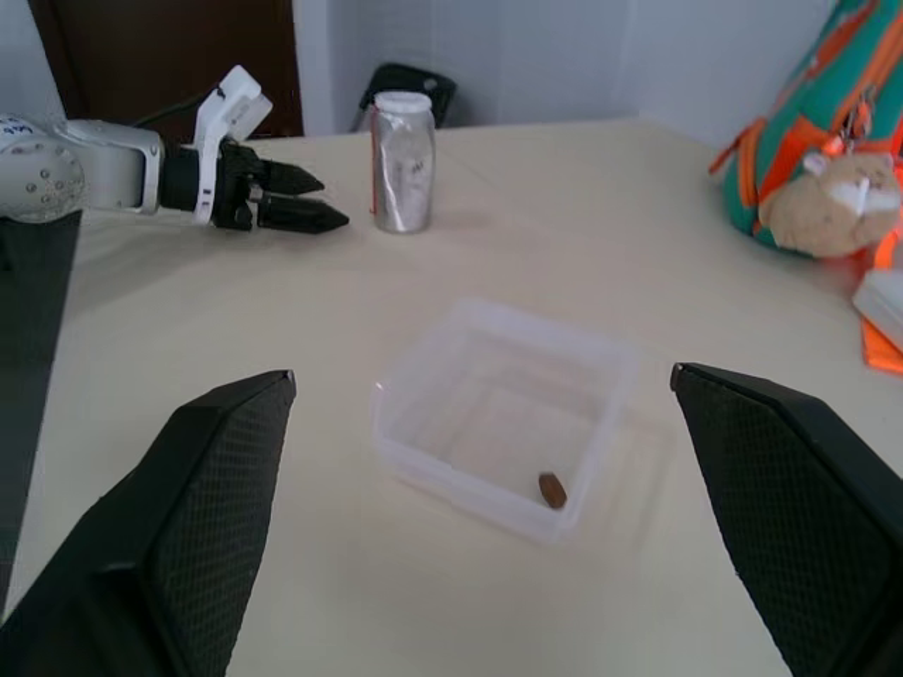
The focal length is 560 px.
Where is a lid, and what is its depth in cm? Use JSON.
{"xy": [390, 102], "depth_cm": 42.7}
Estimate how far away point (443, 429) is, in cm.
29.5
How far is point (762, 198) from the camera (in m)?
0.50
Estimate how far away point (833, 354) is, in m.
0.38
